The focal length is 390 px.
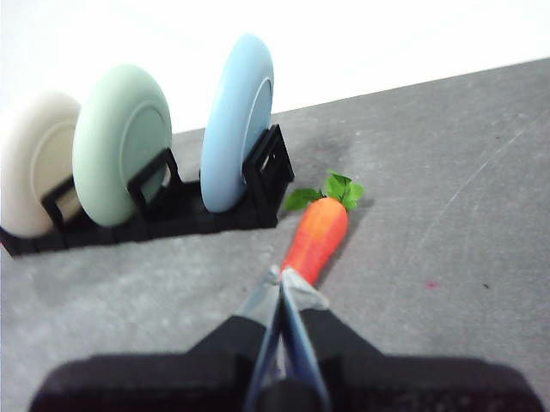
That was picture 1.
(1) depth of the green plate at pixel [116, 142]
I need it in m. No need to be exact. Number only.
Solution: 0.41
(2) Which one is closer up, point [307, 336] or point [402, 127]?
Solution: point [307, 336]
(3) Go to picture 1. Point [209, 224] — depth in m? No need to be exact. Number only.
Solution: 0.45
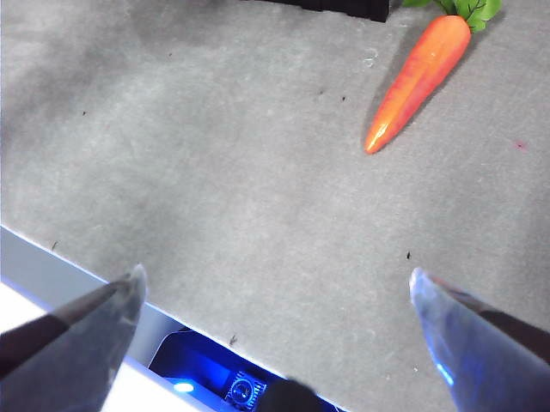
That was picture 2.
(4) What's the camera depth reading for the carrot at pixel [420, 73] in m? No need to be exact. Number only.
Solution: 0.34
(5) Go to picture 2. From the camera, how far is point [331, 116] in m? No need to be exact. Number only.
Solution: 0.38
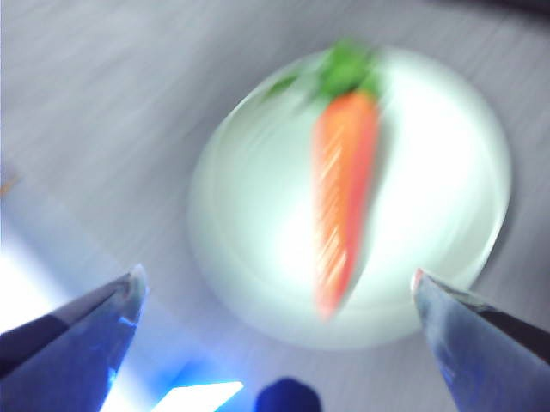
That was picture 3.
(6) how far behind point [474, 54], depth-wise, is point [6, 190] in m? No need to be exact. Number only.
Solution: 0.10
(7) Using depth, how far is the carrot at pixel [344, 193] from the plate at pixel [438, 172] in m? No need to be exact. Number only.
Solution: 0.07
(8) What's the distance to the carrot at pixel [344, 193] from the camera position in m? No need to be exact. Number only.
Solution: 0.24
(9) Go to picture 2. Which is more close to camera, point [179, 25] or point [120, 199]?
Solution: point [120, 199]
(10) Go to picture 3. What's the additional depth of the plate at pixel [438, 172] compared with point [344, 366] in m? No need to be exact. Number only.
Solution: 0.18
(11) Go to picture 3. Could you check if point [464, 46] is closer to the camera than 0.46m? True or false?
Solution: true
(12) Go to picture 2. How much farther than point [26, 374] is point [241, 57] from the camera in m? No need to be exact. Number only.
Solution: 0.35
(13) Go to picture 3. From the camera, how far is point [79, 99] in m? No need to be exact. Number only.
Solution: 0.38
